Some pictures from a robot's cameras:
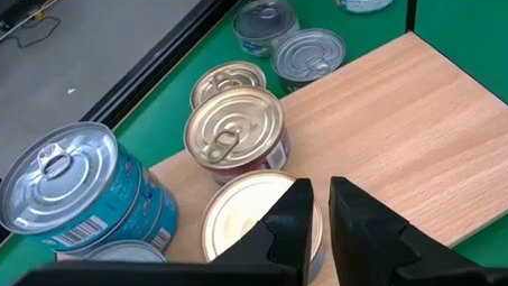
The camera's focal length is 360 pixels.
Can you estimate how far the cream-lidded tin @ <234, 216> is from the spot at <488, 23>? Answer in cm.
Estimated: 37.9 centimetres.
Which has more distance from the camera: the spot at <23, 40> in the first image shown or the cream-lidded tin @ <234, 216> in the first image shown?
That's the spot at <23, 40> in the first image shown.
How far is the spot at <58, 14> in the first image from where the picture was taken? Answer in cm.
It's 241.8 centimetres away.
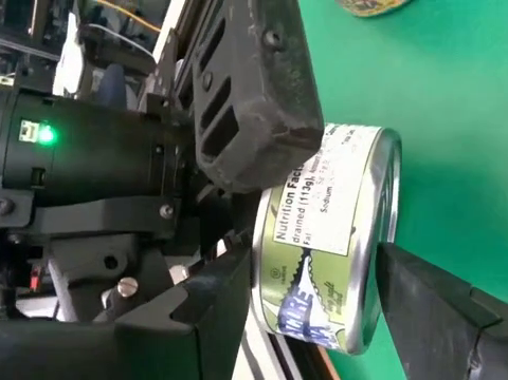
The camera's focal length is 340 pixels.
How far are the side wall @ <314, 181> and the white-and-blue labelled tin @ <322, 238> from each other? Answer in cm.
Approximately 1.7 centimetres.
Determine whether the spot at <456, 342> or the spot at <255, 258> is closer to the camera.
Going with the spot at <456, 342>.
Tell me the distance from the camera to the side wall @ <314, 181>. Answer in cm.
10.0 centimetres.
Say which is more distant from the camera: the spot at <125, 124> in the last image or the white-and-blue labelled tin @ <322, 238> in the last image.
Farther: the spot at <125, 124> in the last image
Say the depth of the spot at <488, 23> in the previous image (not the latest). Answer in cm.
About 40.4 centimetres.
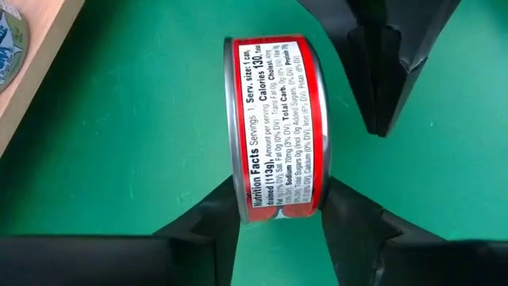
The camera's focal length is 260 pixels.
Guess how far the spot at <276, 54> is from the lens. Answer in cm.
It's roughly 9.1 centimetres from the lens.
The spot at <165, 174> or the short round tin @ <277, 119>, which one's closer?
The short round tin @ <277, 119> is closest.
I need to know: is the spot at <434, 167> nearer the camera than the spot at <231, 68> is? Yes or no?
No.
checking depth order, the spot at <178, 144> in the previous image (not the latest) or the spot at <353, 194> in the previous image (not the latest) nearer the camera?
Pretty sure it's the spot at <353, 194> in the previous image (not the latest).
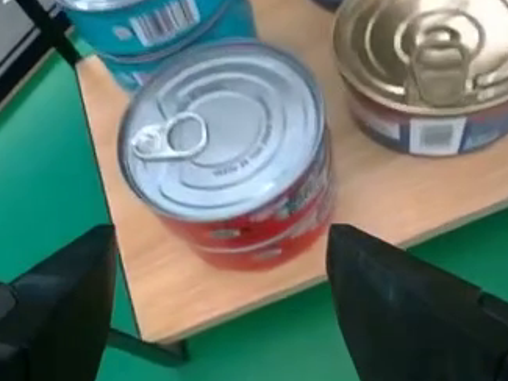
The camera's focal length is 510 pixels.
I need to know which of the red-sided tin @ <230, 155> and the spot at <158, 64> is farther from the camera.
The spot at <158, 64> is farther.
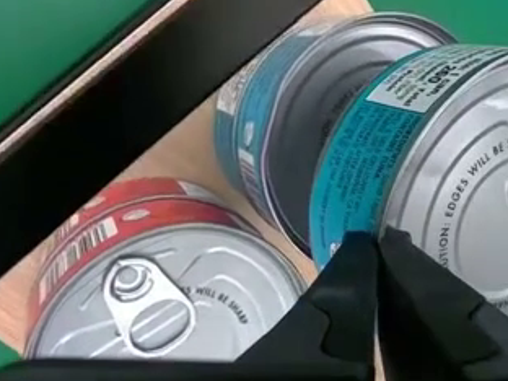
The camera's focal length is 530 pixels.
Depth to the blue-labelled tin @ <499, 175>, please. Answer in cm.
It's about 11.8 centimetres away.
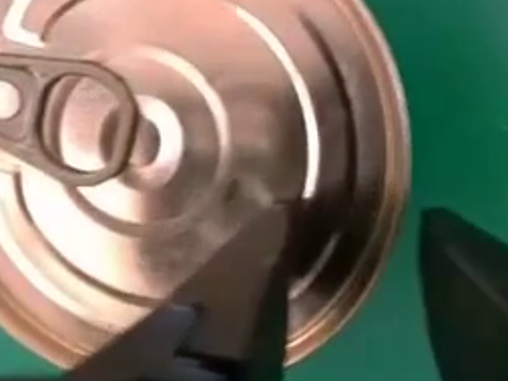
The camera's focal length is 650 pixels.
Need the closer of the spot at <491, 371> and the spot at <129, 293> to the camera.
The spot at <491, 371>, by the look of it.
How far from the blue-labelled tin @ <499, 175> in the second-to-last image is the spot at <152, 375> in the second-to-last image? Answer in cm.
Roughly 10.5 centimetres.
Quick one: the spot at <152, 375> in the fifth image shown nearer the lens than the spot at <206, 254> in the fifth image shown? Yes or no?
Yes.
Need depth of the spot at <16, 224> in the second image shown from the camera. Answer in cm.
Approximately 10.9 centimetres.
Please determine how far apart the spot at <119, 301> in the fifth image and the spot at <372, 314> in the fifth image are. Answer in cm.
I get 9.8 centimetres.
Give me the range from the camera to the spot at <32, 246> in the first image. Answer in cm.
Depth: 39.7 centimetres.
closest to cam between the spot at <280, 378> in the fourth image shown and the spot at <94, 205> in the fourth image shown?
That's the spot at <280, 378> in the fourth image shown.
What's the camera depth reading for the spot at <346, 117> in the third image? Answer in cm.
15.7 centimetres or so.
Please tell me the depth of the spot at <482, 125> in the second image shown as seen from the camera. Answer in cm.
Close to 12.6 centimetres.
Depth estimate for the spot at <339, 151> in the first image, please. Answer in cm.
31.0 centimetres.
